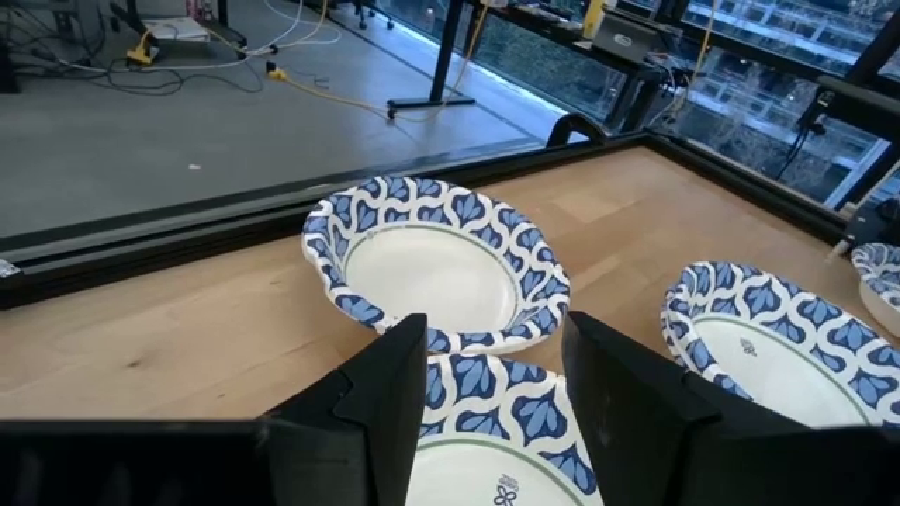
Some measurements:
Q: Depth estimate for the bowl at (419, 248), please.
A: 36.5cm
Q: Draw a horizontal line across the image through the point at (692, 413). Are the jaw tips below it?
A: No
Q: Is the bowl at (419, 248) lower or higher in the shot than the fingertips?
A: Higher
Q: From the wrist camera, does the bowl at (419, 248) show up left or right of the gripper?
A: Left
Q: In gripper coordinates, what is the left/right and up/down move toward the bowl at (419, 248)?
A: Left by 3.9cm, down by 6.2cm
